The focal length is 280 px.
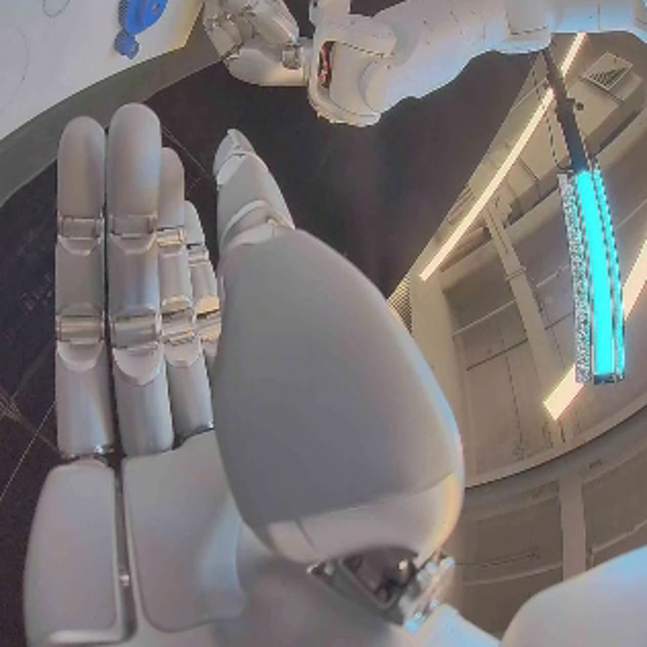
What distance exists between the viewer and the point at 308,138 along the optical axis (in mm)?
985

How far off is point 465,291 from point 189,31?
3.115 m

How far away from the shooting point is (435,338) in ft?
7.900

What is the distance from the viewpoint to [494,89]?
969 millimetres

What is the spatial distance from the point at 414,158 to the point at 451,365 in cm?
192.8

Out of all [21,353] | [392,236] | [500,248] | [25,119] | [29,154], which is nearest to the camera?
[25,119]

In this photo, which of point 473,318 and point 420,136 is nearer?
point 420,136

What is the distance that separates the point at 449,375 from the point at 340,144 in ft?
6.802

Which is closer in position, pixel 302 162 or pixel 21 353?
pixel 21 353

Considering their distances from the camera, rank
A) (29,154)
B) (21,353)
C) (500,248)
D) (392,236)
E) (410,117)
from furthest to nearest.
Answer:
(500,248), (392,236), (410,117), (21,353), (29,154)

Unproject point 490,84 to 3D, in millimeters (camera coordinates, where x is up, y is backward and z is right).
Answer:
(799, -956, 813)

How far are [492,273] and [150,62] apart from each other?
320.0 cm

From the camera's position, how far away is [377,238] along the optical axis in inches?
51.00

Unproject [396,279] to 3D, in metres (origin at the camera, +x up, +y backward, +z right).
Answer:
(0.176, -1.443, 0.386)

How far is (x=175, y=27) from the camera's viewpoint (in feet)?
0.735

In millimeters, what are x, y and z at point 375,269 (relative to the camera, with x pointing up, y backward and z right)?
(214, -1394, 268)

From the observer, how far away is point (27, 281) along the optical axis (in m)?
0.406

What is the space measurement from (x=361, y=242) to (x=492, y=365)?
2166 mm

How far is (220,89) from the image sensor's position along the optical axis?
2.605 feet

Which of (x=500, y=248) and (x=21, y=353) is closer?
(x=21, y=353)

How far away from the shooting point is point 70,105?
145 mm

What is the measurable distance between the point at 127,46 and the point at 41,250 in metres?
0.619

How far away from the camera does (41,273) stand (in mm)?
439
